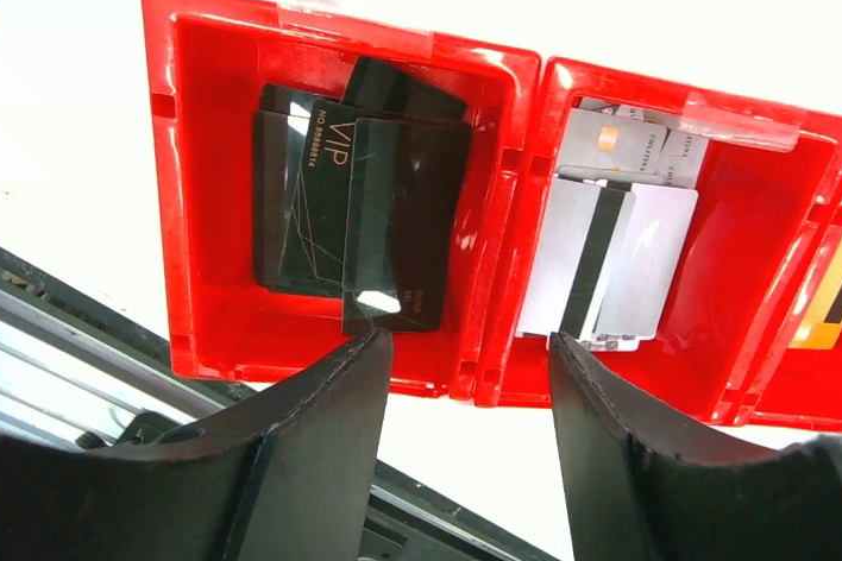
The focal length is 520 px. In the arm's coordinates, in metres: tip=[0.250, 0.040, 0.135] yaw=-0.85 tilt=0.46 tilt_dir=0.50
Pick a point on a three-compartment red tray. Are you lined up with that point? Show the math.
Three-compartment red tray: pixel (790, 168)
Going straight down, the gripper lands at: (455, 237)
Offset right in the picture ≈ 0.134 m
Offset up in the picture ≈ 0.034 m
Picture right, in the arm's axes = (cos(yaw), sin(yaw)) = (cos(-0.85), sin(-0.85)) = (0.660, -0.751)
Picture up, in the arm's axes = (-sin(yaw), cos(yaw)) = (0.751, 0.660)
Move = offset right · picture right + offset up · picture up = 0.134 · (0.660, -0.751) + 0.034 · (0.751, 0.660) = (0.114, -0.078) m
Target = tip + move = (0.250, 0.040) + (0.114, -0.078) = (0.364, -0.038) m
Distance to move = √(0.114² + (-0.078)²) = 0.138 m
Lined up (within 0.02 m)? 0.138 ≥ 0.02, so no
